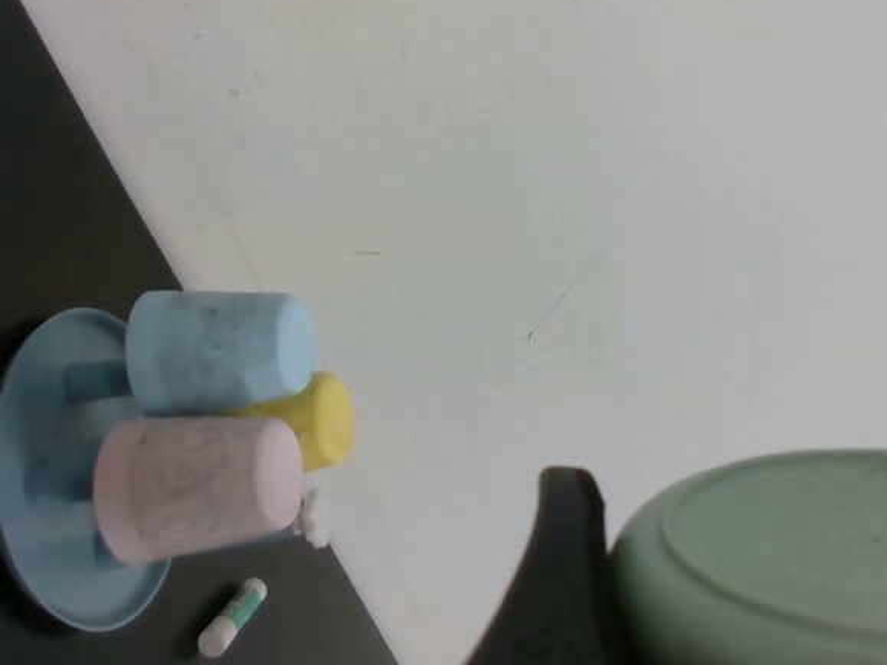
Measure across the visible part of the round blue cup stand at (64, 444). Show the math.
Physical size ≈ 19.7 cm
Edge pixels: (42, 325), (99, 630)
Size in the image = √((99 - 42)² + (630 - 325)²) = 310 px
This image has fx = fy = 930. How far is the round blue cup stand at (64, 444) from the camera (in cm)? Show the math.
Distance = focal length × physical size / size in the image = 930 × 19.7 / 310 = 59.1 cm
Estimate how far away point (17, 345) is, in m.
0.558
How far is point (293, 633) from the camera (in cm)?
89.6
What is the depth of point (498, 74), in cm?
67.4
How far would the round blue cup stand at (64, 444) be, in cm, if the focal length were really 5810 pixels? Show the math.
Distance = focal length × physical size / size in the image = 5810 × 19.7 / 310 = 369.2 cm
